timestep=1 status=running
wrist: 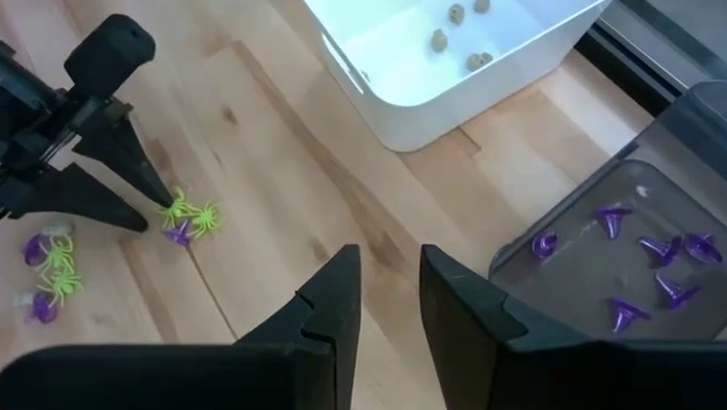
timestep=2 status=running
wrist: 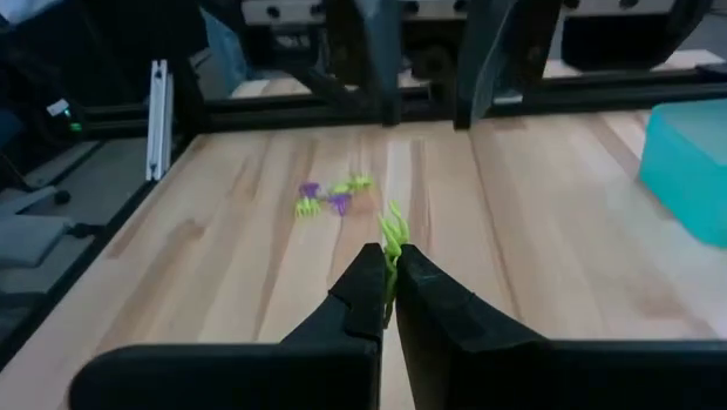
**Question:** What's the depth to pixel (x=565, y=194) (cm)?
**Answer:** 36.3 centimetres.

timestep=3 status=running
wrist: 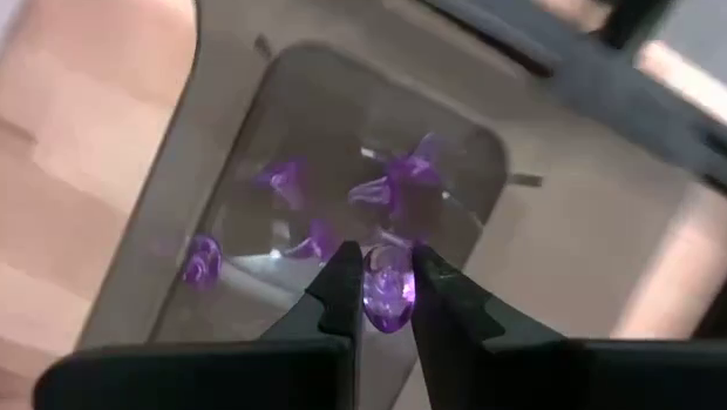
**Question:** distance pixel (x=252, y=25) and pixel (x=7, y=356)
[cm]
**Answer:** 18.1 centimetres.

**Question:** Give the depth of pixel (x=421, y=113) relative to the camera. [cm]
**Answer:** 16.8 centimetres.

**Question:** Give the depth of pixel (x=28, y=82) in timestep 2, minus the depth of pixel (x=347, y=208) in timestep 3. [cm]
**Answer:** 36.9 centimetres.

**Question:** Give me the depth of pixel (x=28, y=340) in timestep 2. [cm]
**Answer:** 29.3 centimetres.

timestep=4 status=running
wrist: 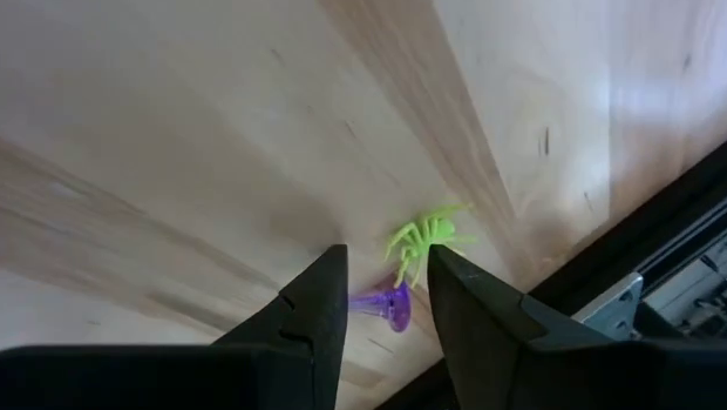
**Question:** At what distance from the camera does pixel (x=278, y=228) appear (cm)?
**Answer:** 9.6 centimetres.

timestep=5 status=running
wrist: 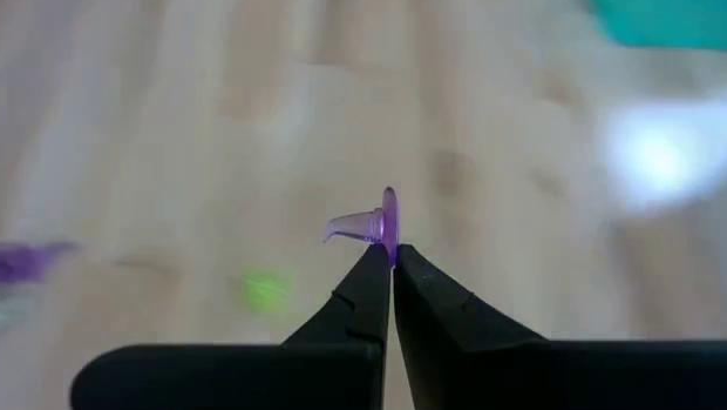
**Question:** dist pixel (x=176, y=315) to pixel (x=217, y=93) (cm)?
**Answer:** 13.4 centimetres.

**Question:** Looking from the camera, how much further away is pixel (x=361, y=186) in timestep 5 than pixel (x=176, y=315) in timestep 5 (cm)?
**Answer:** 4.2 centimetres.

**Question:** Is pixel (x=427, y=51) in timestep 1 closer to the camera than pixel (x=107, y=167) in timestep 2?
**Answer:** Yep.

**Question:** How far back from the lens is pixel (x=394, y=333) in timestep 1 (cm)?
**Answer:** 26.0 centimetres.

